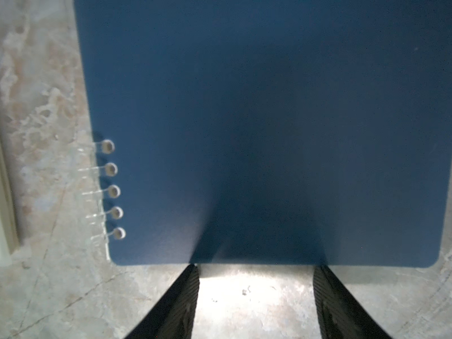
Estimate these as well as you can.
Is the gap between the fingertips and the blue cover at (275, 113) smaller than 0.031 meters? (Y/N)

N

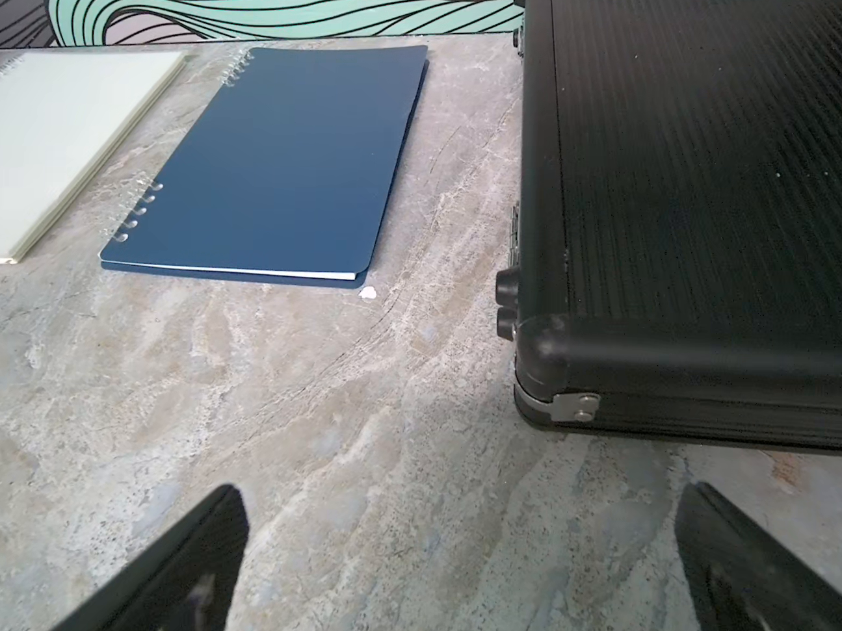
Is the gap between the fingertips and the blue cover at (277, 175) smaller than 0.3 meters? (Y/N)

Y

